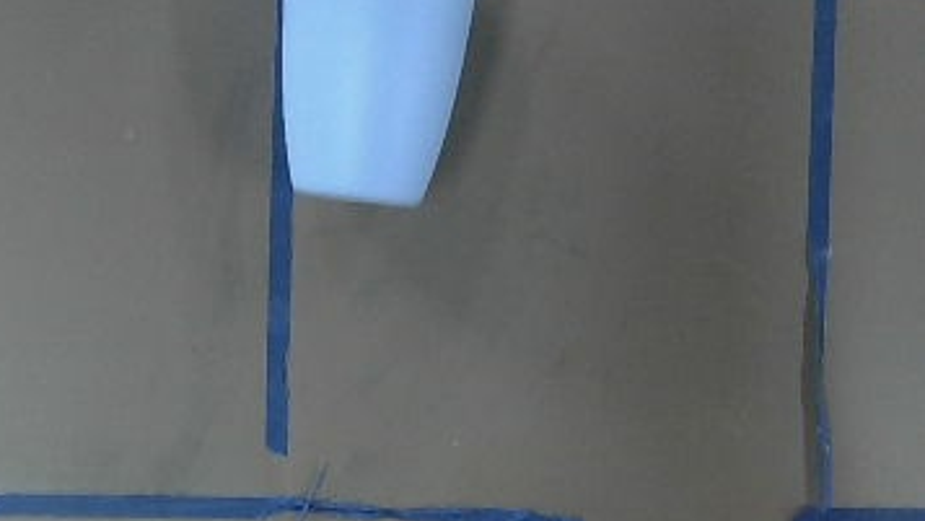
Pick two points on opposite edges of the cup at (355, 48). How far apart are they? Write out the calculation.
Actual size ≈ 6.8 cm
Edge pixels: (284, 38), (461, 63)
Apparent size = √((461 − 284)² + (63 − 38)²) = 179 px
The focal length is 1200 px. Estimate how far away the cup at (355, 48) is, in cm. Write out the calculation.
Depth = focal length × actual size ÷ apparent size = 1200 × 6.8 ÷ 179 = 45.6 cm
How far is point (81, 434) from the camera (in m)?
0.52
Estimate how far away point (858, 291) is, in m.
0.53
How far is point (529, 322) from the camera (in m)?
0.52
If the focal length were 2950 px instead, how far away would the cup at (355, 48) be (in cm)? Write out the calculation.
Depth = focal length × actual size ÷ apparent size = 2950 × 6.8 ÷ 179 = 112.1 cm
